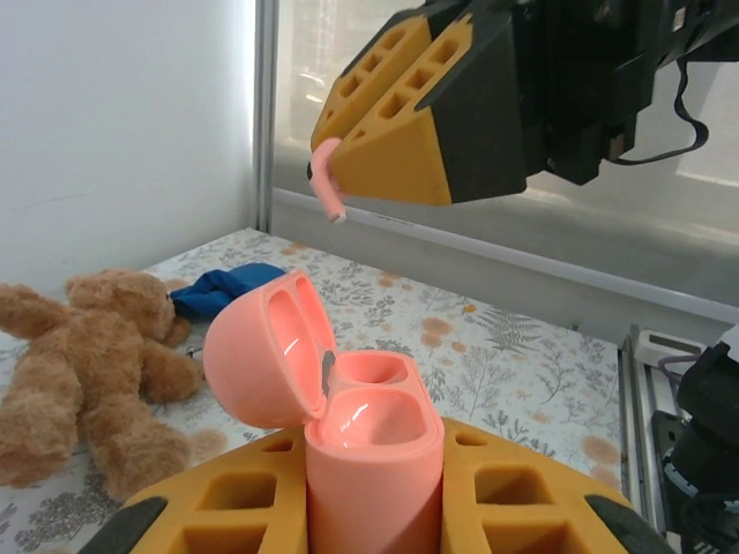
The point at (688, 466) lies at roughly 43.0 centimeters from the camera.
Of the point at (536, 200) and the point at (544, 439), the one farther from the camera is the point at (536, 200).
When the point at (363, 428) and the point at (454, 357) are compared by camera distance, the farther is the point at (454, 357).
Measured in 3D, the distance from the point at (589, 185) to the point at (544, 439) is 44.4 centimeters.
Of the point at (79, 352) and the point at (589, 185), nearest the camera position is the point at (79, 352).
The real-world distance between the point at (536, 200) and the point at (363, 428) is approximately 78.4 centimeters.
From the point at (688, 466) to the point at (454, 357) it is 27.0 centimeters.
